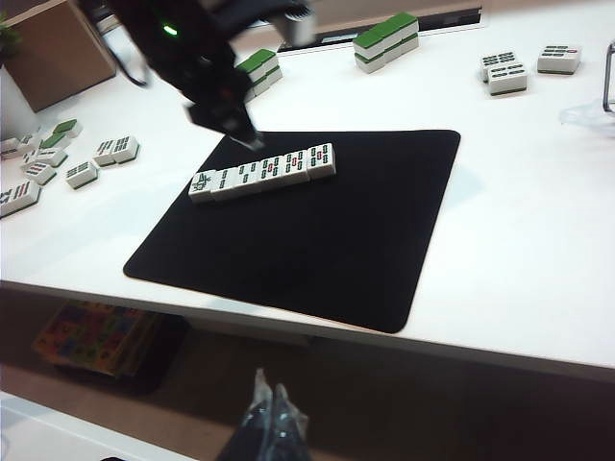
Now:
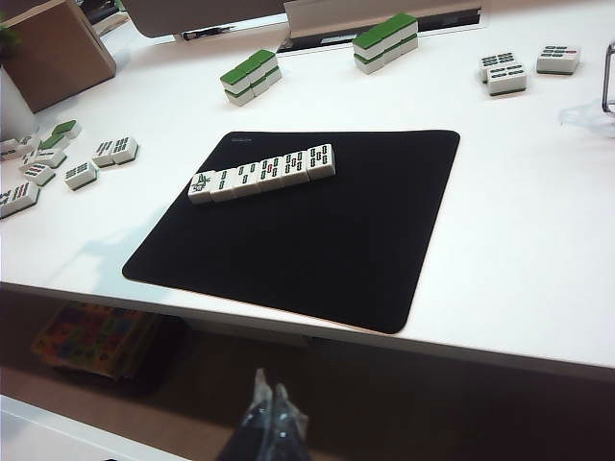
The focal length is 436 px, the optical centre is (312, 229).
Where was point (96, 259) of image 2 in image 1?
[97, 258]
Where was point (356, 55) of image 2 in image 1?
[356, 54]
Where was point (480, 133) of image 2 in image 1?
[481, 133]
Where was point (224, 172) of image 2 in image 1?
[225, 171]
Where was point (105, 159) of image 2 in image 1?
[106, 159]
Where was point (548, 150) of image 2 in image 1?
[548, 150]
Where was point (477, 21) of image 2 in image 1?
[477, 21]
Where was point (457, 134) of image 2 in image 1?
[458, 134]
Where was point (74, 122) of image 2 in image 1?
[75, 121]
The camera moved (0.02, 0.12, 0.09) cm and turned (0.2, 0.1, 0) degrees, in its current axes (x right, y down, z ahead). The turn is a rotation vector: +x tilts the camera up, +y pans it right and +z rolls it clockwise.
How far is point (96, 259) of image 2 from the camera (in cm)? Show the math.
Same point in image 1: (97, 258)
Lens distortion: small
Corrected for the turn = (97, 258) rotated by (-0.2, -0.1, 0) degrees = (96, 260)
Shift in y = 260 - 259 = 1 px, too small to triangulate
Depth: about 58.4 cm
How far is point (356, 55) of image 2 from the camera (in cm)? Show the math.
Same point in image 1: (356, 54)
Lens distortion: small
Corrected for the turn = (356, 54) rotated by (-0.2, -0.1, 0) degrees = (355, 56)
Shift in x = 355 - 356 = -1 px, too small to triangulate
Depth: about 70.9 cm
